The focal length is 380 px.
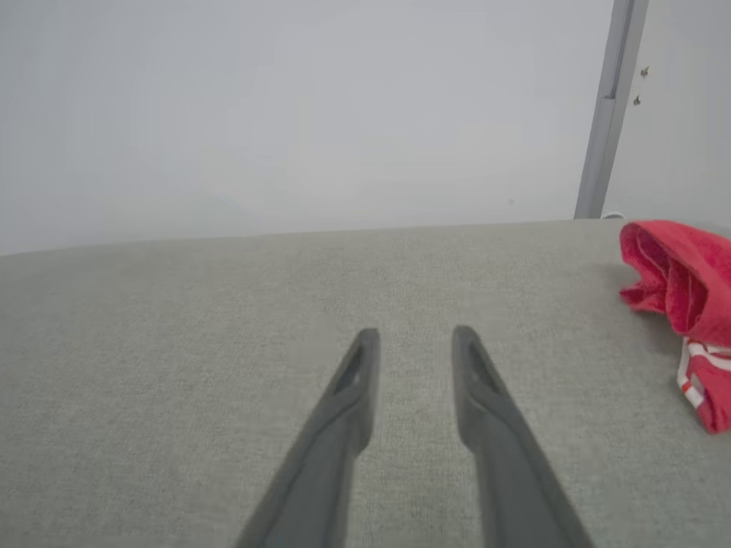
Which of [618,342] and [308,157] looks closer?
[618,342]

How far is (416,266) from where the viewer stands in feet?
1.149

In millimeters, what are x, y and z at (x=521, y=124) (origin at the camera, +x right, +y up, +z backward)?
(227, 217, -517)

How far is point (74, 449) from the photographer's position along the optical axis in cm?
25.1

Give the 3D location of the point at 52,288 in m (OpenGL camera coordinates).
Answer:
(-0.351, -0.017, -0.448)

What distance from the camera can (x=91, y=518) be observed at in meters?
0.213

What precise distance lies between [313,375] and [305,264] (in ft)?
0.490

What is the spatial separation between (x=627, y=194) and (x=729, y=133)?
0.187m

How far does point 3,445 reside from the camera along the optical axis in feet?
0.878

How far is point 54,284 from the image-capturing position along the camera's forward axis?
45.7cm

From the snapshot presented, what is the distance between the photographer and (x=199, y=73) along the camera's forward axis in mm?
533

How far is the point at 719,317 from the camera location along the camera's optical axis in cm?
18.7

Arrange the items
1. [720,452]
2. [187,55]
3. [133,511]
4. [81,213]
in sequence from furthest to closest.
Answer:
1. [81,213]
2. [187,55]
3. [133,511]
4. [720,452]

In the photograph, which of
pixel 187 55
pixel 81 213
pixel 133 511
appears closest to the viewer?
pixel 133 511

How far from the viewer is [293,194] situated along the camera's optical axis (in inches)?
24.19

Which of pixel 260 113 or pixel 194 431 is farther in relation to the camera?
pixel 260 113

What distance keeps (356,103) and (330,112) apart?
41mm

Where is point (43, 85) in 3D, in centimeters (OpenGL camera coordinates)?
(-46.2, 27.1, -56.3)

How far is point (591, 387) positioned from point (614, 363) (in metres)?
0.028

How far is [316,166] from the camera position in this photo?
586mm

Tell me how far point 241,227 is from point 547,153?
509 mm

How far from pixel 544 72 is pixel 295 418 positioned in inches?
20.64

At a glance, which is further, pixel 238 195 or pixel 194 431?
pixel 238 195
